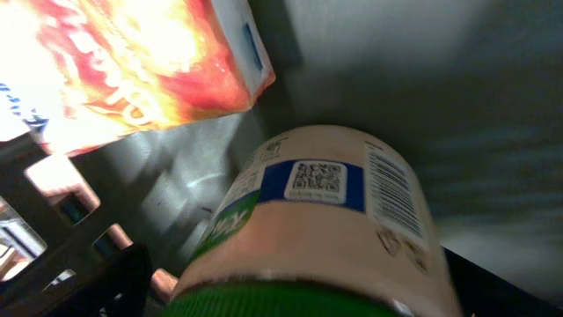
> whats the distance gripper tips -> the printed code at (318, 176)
0.038 meters from the fingertips.
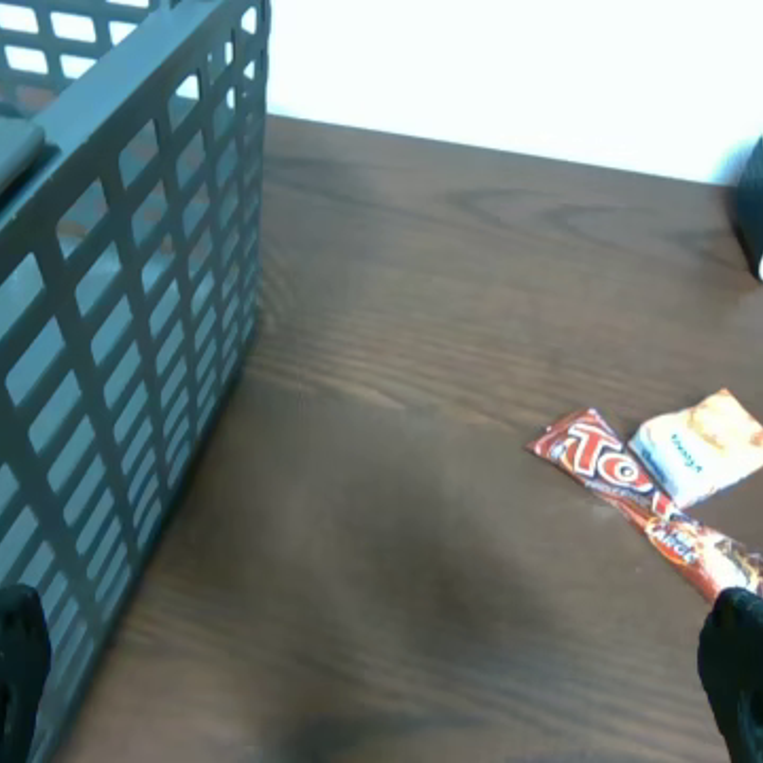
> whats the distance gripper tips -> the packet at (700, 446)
0.367 meters from the fingertips.
